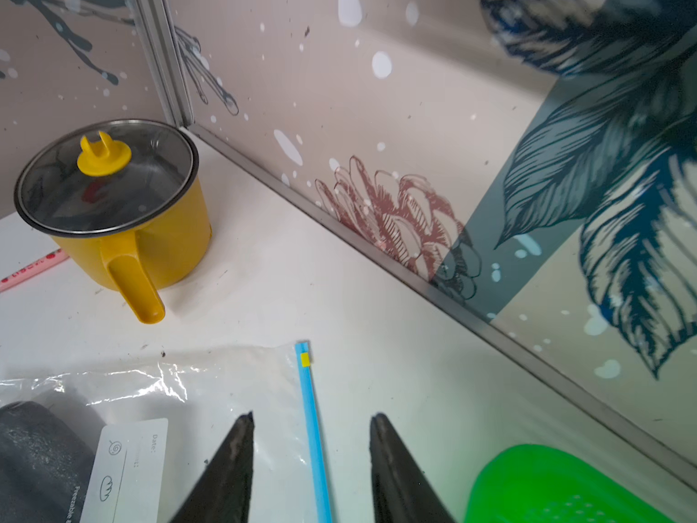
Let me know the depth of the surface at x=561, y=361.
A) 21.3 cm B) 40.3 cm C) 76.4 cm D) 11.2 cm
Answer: B)
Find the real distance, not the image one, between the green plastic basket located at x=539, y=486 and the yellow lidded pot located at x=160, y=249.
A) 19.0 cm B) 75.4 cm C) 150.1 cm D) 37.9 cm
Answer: D)
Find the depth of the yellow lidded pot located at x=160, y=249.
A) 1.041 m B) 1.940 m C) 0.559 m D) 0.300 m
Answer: D)
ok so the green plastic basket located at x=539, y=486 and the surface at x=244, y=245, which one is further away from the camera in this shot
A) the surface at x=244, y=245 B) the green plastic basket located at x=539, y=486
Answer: A)
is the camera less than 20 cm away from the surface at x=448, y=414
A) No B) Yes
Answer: A)
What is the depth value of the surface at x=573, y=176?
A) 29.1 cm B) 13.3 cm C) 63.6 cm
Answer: A)
